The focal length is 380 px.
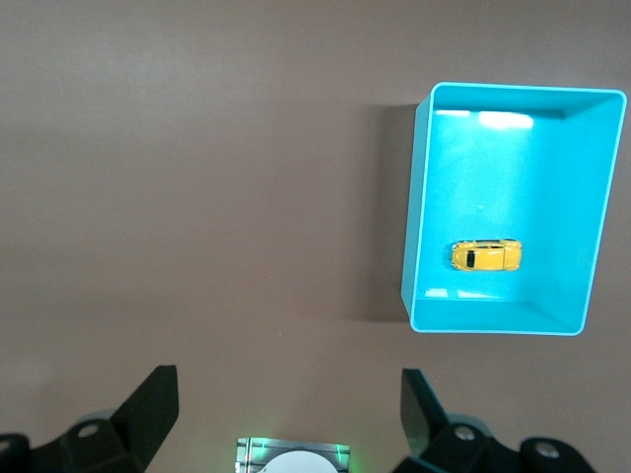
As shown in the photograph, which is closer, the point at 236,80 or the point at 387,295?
the point at 236,80

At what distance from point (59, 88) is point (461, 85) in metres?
0.548

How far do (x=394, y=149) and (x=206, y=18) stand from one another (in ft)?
1.056

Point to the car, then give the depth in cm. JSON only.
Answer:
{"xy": [486, 255], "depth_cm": 55.9}

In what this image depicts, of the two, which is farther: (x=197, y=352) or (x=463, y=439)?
(x=197, y=352)

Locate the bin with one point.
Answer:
(420, 247)

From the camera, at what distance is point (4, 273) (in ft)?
1.932

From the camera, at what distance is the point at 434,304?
1.922ft

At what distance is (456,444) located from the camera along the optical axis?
9.9 cm

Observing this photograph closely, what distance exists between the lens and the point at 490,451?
10.0 cm

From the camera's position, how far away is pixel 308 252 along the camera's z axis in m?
0.590

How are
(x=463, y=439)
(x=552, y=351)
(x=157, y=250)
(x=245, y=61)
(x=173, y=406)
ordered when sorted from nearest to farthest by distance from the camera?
(x=463, y=439) < (x=173, y=406) < (x=245, y=61) < (x=157, y=250) < (x=552, y=351)

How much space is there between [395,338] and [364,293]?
3.71 inches

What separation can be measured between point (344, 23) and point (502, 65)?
0.768 feet

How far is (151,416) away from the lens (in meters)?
0.126

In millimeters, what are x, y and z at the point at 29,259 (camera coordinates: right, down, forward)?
(-448, 34, 585)

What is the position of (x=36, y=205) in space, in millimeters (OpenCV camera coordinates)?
(-424, -49, 570)

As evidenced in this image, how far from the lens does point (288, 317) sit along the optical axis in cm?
61.0

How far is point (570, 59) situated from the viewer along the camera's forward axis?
54.3cm
